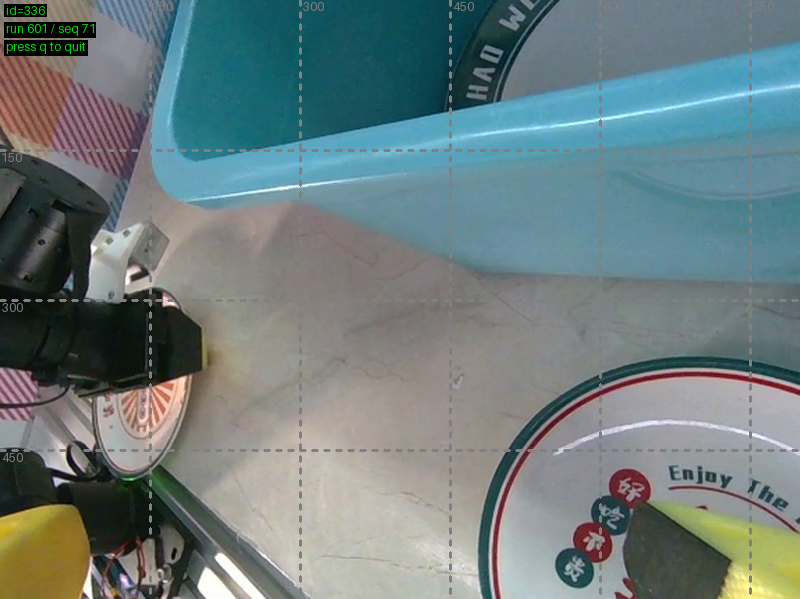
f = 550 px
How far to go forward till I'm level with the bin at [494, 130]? 4.4 cm.
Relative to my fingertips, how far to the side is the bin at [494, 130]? Best guess: 2.7 cm right.
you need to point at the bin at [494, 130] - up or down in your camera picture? Up, toward the bin at [494, 130].
